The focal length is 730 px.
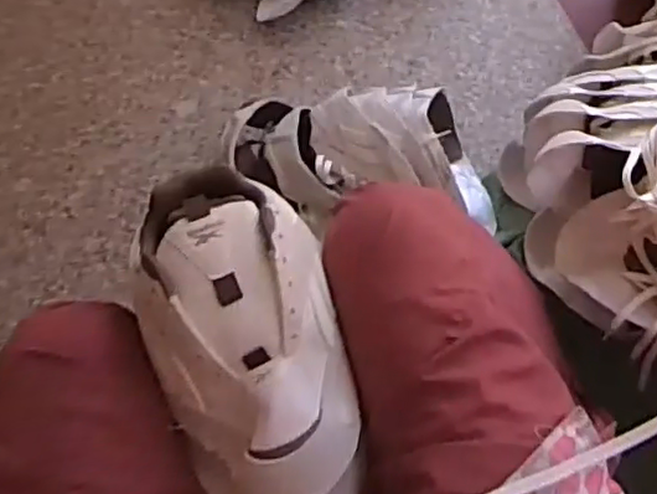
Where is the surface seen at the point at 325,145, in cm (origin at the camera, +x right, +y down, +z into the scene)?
(-0.1, -13.1, 93.9)

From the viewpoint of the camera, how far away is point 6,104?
3.973 ft

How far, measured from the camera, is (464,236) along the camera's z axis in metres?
0.574

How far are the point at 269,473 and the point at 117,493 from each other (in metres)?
0.088

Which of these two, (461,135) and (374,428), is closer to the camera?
(374,428)

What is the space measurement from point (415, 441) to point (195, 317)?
0.537 feet

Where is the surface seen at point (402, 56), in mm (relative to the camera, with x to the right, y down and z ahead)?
(119, -308, 1147)

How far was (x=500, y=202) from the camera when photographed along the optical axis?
3.277ft

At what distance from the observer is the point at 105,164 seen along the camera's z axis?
115.0 centimetres

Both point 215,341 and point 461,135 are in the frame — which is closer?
point 215,341

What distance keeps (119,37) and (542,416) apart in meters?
1.006

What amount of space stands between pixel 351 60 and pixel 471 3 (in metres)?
0.232

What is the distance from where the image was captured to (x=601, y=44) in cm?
83.4

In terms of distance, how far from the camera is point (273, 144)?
99.3 cm

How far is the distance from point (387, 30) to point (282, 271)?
2.504 feet

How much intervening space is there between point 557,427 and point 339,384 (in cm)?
15.0

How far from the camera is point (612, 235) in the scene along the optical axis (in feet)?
2.498

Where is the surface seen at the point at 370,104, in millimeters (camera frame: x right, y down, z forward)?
(55, -185, 937)

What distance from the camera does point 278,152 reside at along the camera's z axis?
98.5 cm

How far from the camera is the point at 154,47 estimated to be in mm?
1218
